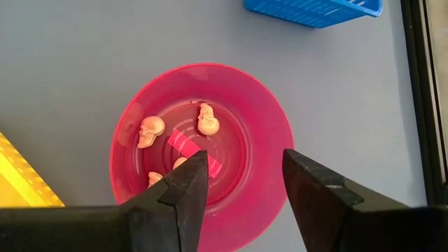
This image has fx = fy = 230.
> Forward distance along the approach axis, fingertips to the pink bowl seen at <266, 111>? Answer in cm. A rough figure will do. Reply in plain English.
6 cm more.
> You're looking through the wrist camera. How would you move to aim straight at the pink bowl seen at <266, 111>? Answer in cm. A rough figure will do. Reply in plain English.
Shift it 2 cm right and 1 cm up.
